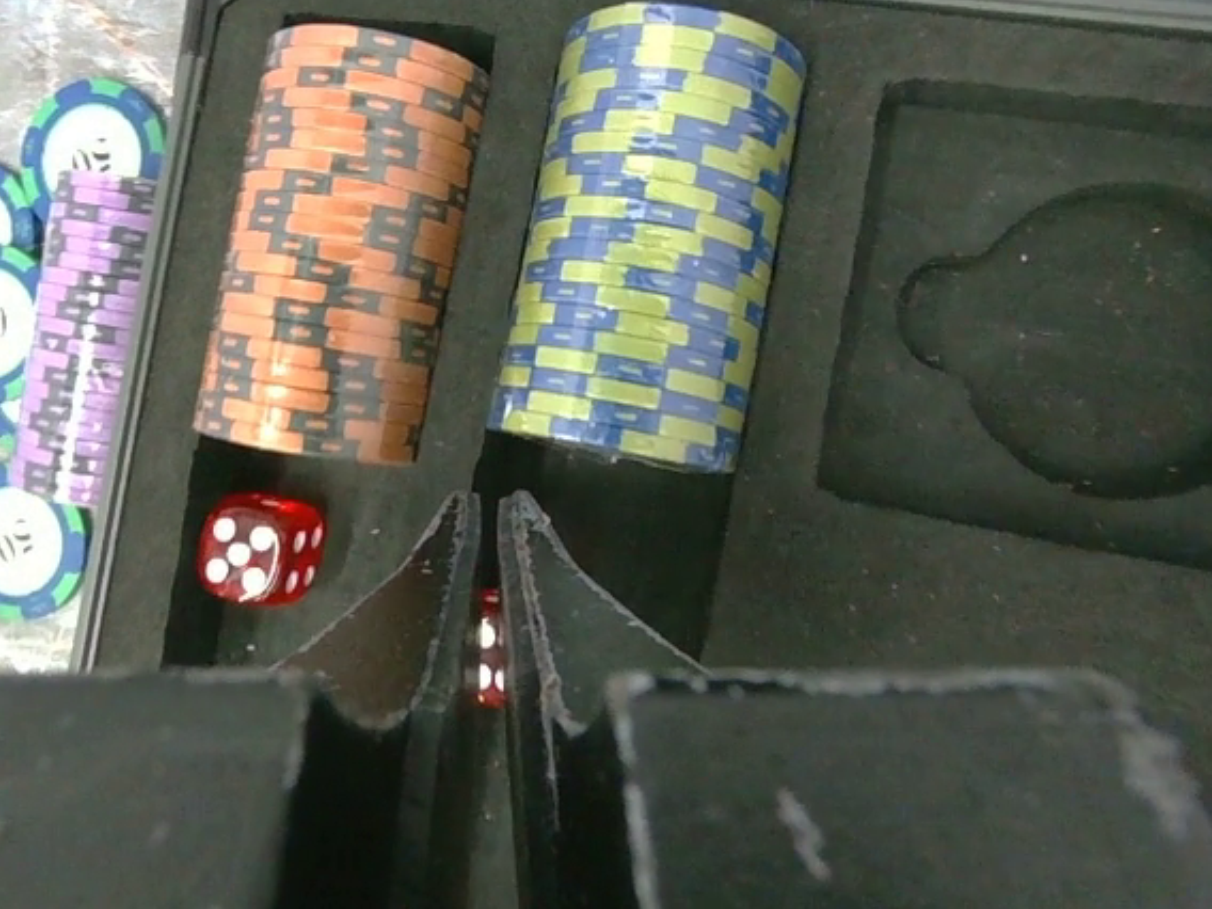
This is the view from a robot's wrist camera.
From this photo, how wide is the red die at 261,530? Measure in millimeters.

I'd estimate 22 mm.

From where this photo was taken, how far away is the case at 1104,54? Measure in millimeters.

139 mm from the camera.

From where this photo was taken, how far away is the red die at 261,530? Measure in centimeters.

Approximately 16.6 cm.

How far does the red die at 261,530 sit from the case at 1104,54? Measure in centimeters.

approx 15.7 cm

